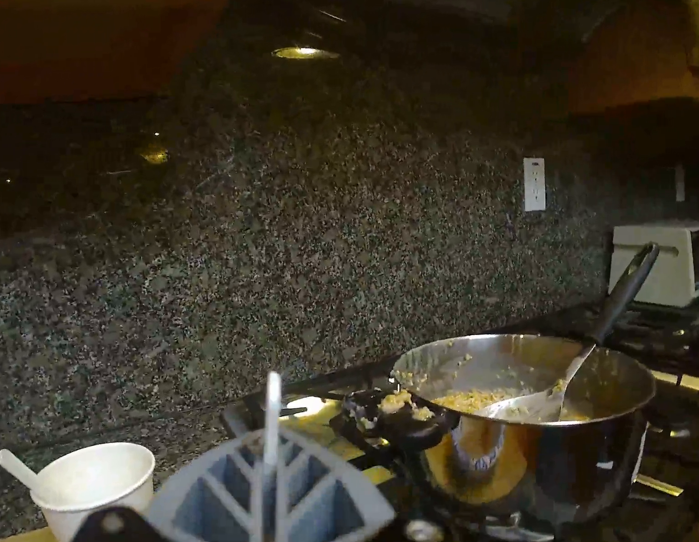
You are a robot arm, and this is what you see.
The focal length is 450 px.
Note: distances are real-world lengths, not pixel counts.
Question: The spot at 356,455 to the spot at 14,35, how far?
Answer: 51.3 centimetres

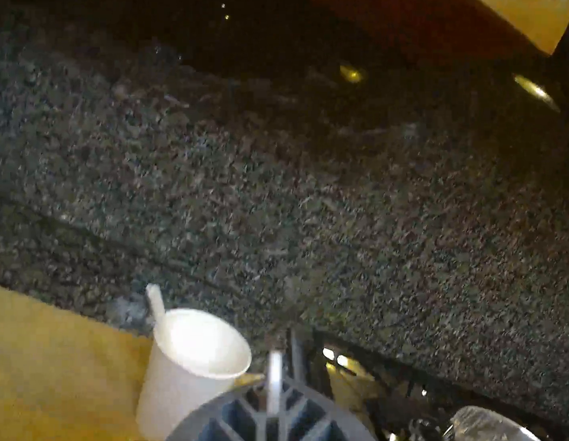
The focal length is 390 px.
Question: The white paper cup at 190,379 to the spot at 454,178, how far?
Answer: 53.8 centimetres

